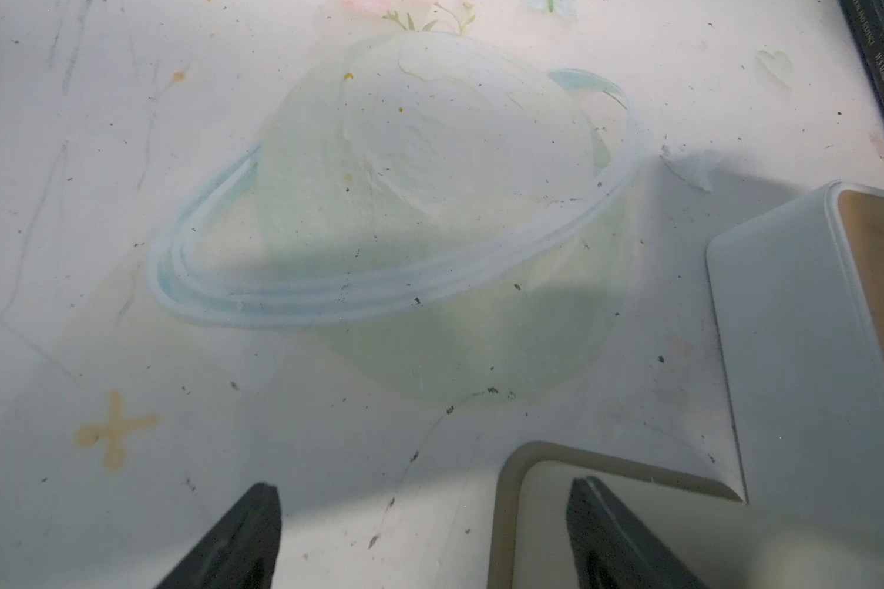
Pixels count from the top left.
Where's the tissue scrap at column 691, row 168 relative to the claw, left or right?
right
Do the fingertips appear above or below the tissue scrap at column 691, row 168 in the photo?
below
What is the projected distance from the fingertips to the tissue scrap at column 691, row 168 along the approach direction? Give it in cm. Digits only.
18.3
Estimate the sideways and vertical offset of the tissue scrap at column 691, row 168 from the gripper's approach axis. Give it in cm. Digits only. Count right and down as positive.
16.8, -2.6
